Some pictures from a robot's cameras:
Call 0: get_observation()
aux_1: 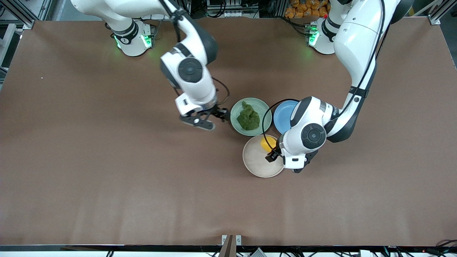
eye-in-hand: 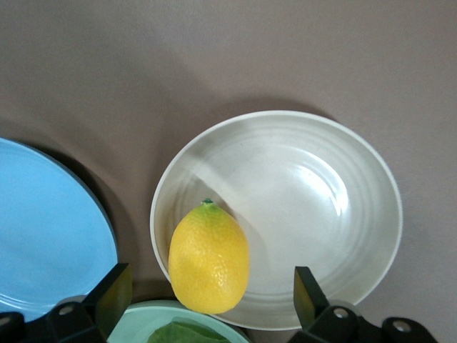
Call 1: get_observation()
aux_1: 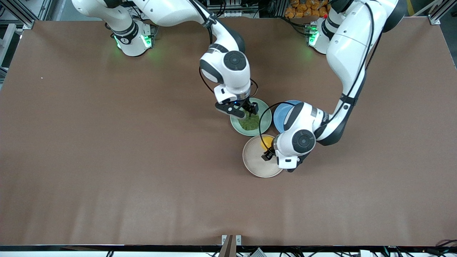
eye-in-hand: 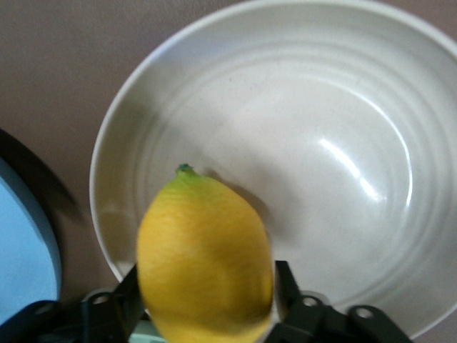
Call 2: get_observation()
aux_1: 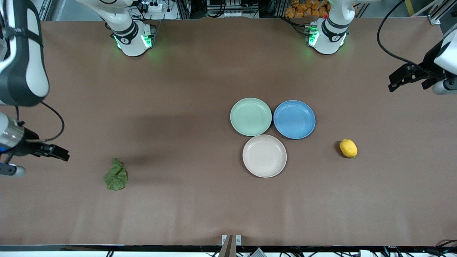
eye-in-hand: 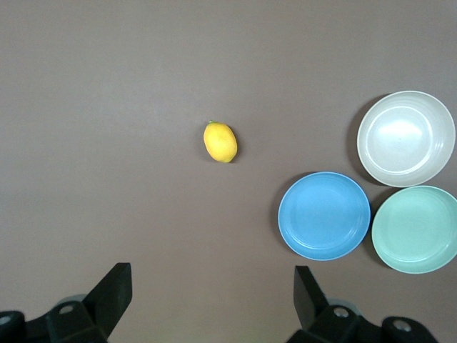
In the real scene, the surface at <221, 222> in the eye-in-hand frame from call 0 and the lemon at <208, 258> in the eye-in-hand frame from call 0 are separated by 1.1 inches, point to point.
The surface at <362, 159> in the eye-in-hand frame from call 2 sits 22.8 inches from the camera.
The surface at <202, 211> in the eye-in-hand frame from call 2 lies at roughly 24.8 inches from the camera.
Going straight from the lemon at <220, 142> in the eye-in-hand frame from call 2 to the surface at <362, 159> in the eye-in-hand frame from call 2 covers 11.9 inches.
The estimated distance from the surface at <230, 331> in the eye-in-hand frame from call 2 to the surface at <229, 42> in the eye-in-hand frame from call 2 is 26.1 inches.
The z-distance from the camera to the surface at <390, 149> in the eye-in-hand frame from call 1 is 5.4 inches.
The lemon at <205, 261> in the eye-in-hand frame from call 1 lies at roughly 4.3 inches from the camera.
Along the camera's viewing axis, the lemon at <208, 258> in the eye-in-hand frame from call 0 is 7.5 inches out.
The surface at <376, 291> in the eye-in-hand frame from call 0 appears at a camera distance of 10.4 inches.
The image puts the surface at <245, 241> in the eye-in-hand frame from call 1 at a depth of 4.6 inches.
